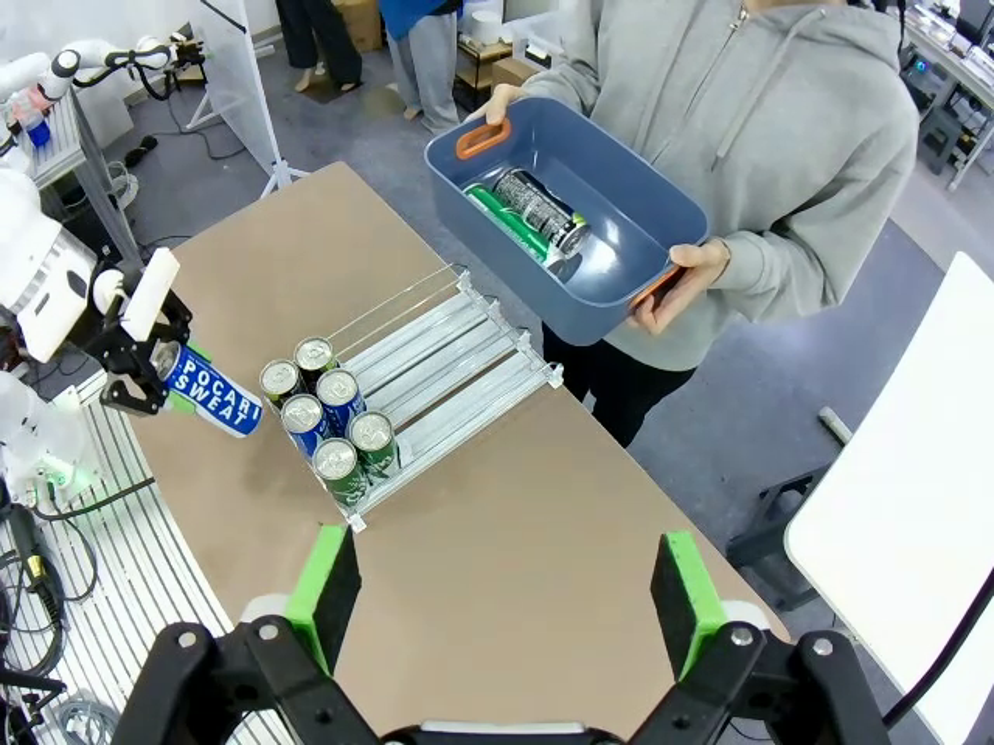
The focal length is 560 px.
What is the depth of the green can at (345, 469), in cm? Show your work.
Physical size ≈ 4.8 cm
Opposite edges: (325, 484), (358, 460)
Size in the image = √((358 - 325)² + (484 - 460)²) = 41 px
Distance from the camera = focal length · physical size / size in the image = 560 · 4.8 / 41 = 65.6 cm
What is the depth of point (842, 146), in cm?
46.6
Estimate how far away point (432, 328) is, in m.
0.880
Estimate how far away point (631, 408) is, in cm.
111.8
